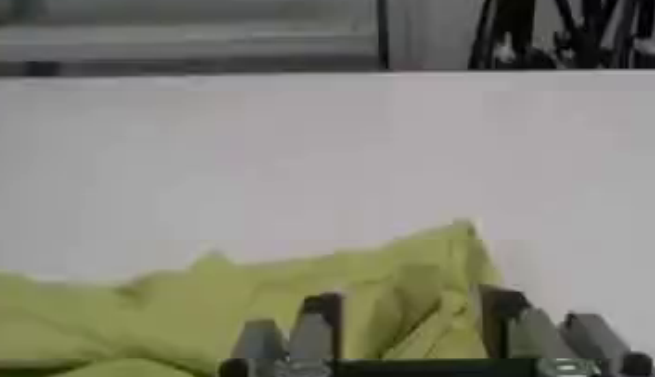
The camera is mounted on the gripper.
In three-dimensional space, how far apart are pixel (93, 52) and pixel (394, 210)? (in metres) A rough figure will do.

1.00 meters

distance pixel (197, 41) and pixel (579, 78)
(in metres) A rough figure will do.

0.78 meters

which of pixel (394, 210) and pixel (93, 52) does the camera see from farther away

Pixel (93, 52)

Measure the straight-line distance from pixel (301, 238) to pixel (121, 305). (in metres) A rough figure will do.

0.11 meters

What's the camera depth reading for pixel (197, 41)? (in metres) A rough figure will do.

1.18 meters

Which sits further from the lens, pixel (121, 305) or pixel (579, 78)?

Pixel (579, 78)

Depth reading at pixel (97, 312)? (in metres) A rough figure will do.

0.33 meters

